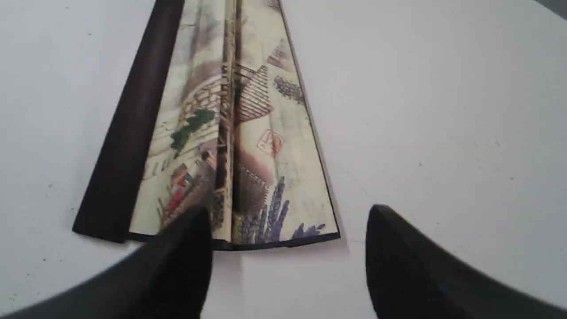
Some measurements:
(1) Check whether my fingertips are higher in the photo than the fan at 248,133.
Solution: Nope
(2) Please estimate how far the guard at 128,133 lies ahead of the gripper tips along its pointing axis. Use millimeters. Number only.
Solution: 130
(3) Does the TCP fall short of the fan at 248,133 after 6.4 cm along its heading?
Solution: Yep
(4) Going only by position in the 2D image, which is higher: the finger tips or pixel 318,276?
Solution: The finger tips
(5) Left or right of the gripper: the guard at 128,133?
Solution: left
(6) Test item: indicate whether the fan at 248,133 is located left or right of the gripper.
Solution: left
